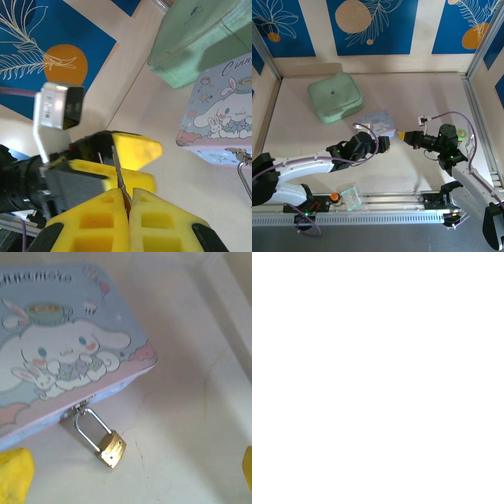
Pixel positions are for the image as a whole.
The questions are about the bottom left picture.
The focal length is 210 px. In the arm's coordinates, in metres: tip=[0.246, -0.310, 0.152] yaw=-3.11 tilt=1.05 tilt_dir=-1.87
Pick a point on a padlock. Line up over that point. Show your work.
Padlock: at (110, 447)
Going straight down, the gripper lands at: (68, 475)
Gap right in the picture ≈ 0.033 m
Gap up in the picture ≈ 0.025 m
Picture right, in the arm's axes = (cos(yaw), sin(yaw)) = (cos(-3.11), sin(-3.11)) = (-1.000, -0.032)
Picture up, in the arm's axes = (-sin(yaw), cos(yaw)) = (0.032, -1.000)
Move = gap right * picture right + gap up * picture up = 0.033 * (-1.000, -0.032) + 0.025 * (0.032, -1.000) = (-0.032, -0.026) m
New position = tip + move = (0.246, -0.310) + (-0.032, -0.026) = (0.214, -0.336) m
Distance to move = sqrt((-0.032)^2 + (-0.026)^2) = 0.041 m
Lined up before moving (within 0.02 m)? 0.041 >= 0.02, so no
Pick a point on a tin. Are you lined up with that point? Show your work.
Tin: at (43, 353)
Going straight down, the gripper lands at: (68, 475)
Gap right in the picture ≈ -0.047 m
Gap up in the picture ≈ 0.080 m
Picture right, in the arm's axes = (cos(yaw), sin(yaw)) = (cos(-3.11), sin(-3.11)) = (-1.000, -0.032)
Picture up, in the arm's axes = (-sin(yaw), cos(yaw)) = (0.032, -1.000)
Move = gap right * picture right + gap up * picture up = -0.047 * (-1.000, -0.032) + 0.080 * (0.032, -1.000) = (0.050, -0.078) m
New position = tip + move = (0.246, -0.310) + (0.050, -0.078) = (0.296, -0.388) m
Distance to move = sqrt(0.050^2 + (-0.078)^2) = 0.093 m
Lined up (within 0.02 m)? 0.093 >= 0.02, so no
